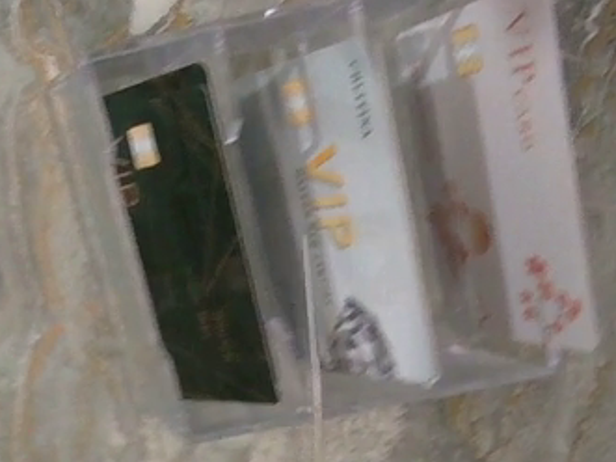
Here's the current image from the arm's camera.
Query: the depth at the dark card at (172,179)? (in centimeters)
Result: 19.4 centimeters.
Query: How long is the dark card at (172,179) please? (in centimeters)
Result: 8.8 centimeters.
